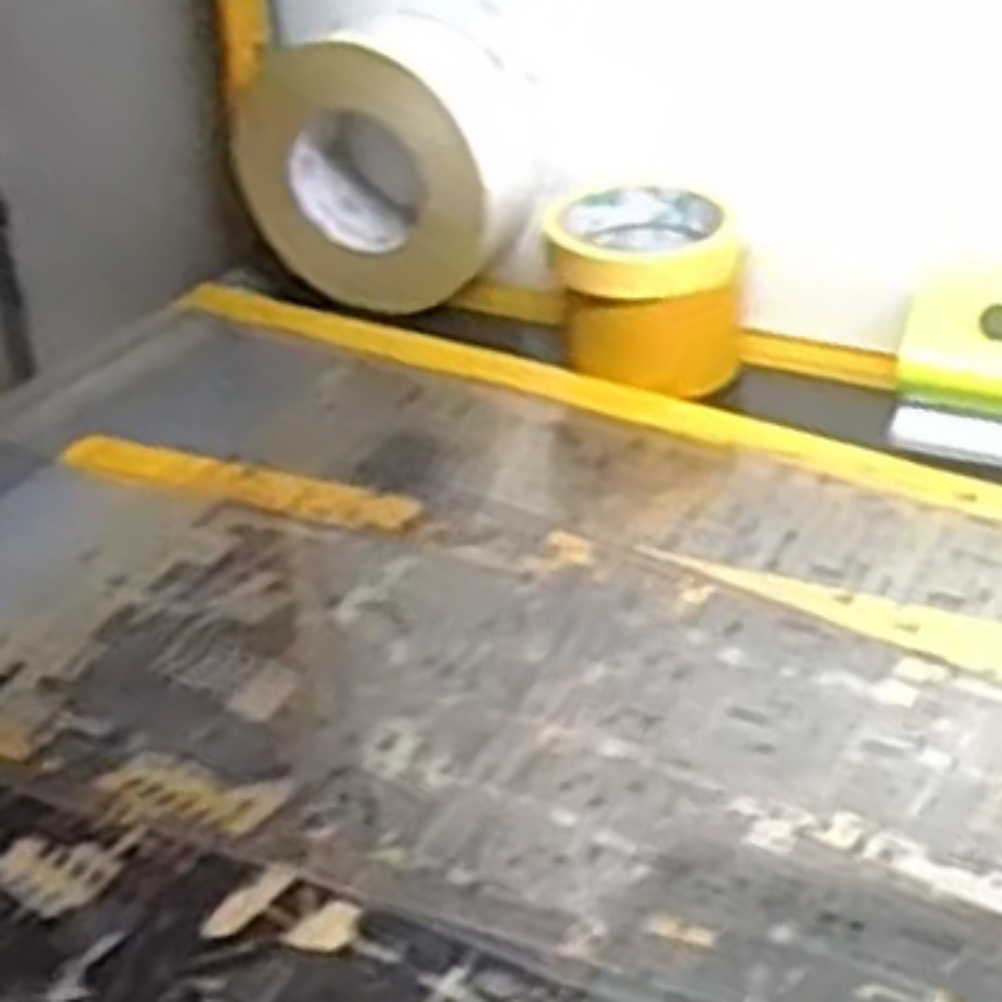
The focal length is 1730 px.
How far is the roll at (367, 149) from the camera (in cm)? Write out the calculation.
Edge pixels: (231, 166), (538, 166)
True span ≈ 15.5 cm
Span in the image = 538 - 231 = 307 px
Distance from the camera = focal length * true span / span in the image = 1730 * 15.5 / 307 = 87.3 cm
